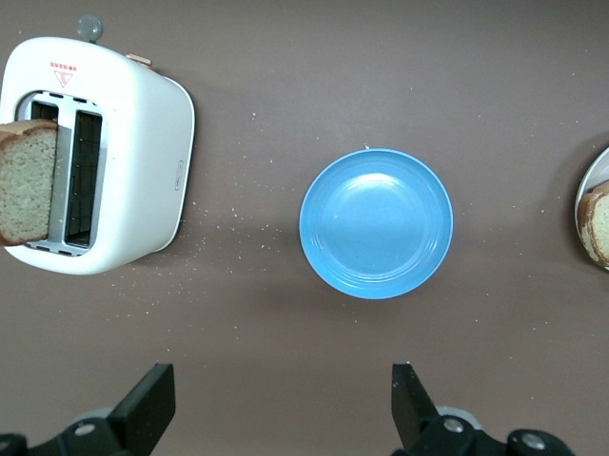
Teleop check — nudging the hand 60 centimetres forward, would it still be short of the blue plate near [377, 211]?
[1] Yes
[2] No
2
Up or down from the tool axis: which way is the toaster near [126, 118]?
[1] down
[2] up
2
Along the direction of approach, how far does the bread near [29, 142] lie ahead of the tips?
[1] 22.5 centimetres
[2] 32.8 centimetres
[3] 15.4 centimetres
3
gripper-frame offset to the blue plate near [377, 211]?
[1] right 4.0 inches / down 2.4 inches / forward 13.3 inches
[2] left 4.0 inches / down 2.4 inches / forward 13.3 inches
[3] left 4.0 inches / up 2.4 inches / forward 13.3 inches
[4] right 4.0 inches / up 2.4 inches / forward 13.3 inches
4
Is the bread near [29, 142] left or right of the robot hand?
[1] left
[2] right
1
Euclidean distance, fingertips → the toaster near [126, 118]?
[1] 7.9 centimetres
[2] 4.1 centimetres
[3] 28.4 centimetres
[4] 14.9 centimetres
3
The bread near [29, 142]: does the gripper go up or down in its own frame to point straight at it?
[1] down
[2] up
2
